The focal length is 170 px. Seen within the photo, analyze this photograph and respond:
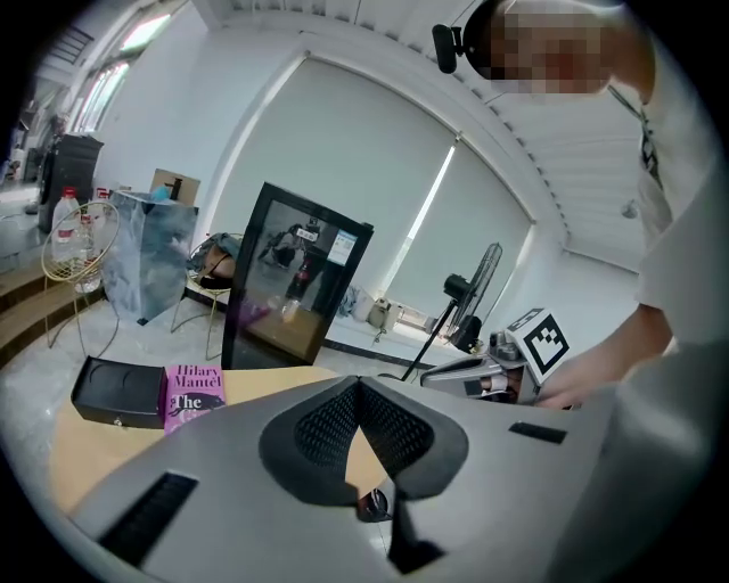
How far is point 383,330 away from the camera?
1533 millimetres

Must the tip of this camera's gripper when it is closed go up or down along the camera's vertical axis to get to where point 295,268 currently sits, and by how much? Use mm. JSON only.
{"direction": "up", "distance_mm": 134}

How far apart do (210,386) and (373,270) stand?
4.820ft

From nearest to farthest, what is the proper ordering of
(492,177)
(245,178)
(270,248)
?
1. (270,248)
2. (245,178)
3. (492,177)

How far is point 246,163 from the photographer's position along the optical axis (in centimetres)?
105.6

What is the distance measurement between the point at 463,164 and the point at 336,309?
1.97 metres

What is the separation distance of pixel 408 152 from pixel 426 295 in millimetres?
1456

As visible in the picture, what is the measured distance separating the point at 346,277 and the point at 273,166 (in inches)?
50.35

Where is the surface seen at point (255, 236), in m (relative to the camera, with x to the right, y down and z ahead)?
(-0.323, -0.174, 0.472)

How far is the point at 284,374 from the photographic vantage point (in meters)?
0.58

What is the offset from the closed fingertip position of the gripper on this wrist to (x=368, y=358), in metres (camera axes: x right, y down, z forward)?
(0.080, 0.633, 1.610)

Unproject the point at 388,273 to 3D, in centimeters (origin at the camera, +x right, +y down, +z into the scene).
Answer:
(28.6, -18.3, 167.9)

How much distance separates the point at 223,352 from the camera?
0.56m

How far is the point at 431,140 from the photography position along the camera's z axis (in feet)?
4.15

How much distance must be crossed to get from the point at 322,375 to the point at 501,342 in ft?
2.15

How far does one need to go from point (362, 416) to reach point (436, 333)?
4.244ft

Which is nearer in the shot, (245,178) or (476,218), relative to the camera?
(245,178)

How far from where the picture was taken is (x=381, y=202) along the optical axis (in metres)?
1.41

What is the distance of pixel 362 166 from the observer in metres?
1.27

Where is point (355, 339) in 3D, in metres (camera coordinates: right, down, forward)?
(-0.039, 0.456, 1.606)

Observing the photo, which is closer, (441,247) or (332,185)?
(332,185)

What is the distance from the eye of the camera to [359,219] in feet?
4.71

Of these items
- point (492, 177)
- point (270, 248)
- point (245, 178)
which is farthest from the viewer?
point (492, 177)

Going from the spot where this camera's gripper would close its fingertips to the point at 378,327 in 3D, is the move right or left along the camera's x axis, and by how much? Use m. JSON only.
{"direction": "right", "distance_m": 0.163}

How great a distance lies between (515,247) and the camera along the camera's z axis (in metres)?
1.87

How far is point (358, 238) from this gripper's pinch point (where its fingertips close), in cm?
51.0

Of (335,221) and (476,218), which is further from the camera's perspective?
(476,218)
